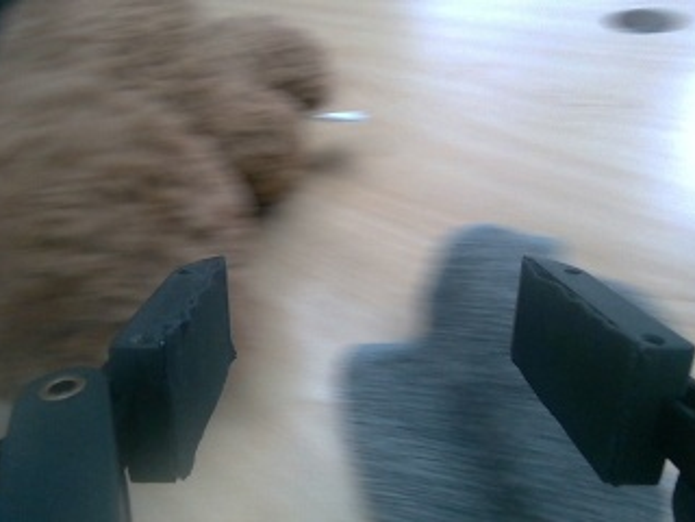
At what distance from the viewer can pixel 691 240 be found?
0.236m

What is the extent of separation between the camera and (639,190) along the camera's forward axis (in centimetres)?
26.3

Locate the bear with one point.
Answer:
(57, 177)

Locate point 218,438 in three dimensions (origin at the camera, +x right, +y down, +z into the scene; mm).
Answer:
(-53, 73, 192)

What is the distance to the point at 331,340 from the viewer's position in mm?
219

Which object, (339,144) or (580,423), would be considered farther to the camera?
(339,144)

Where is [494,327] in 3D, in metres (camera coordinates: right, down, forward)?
(0.063, 0.028, 0.204)

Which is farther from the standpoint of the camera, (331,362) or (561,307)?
(331,362)

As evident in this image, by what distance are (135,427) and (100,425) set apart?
0.040 feet

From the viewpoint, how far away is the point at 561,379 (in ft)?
0.284

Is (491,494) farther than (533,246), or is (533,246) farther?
(533,246)

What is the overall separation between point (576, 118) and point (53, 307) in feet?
1.035

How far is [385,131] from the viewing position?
0.327m

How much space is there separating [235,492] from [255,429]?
2.5 cm

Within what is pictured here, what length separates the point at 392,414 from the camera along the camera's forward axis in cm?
19.0

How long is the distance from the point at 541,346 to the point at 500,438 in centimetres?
9.7

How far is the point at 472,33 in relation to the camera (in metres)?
0.414

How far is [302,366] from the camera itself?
211mm
